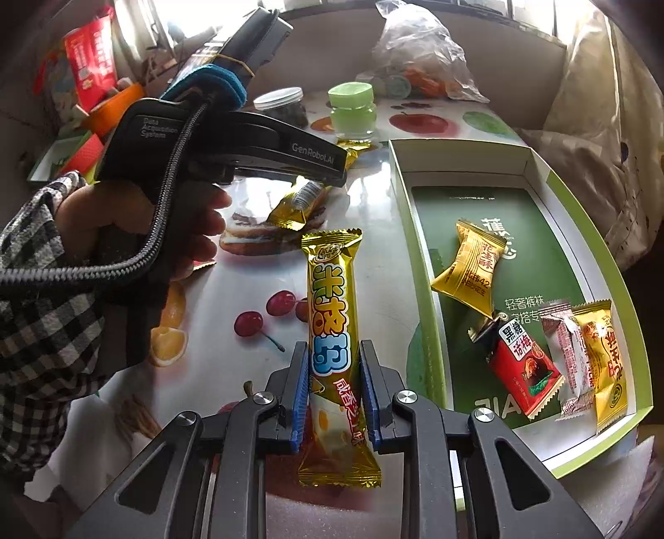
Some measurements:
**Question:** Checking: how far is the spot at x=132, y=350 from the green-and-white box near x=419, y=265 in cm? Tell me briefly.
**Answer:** Straight line: 15.9 cm.

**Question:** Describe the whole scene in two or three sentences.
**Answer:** A gripper holds a long yellow wrapped snack above a table printed with pictures of fruit and other food. To the right, an open box with a green interior panel holds several small wrapped snacks, while on the left a hand in a checked sleeve grips another black handheld device. Jars and a clear plastic bag sit at the back of the table.

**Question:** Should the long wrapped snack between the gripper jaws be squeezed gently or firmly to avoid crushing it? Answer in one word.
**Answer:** Gently

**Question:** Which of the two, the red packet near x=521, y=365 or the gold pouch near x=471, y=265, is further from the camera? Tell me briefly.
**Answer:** The gold pouch, by depth.

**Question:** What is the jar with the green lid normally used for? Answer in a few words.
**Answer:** Storing food or small items

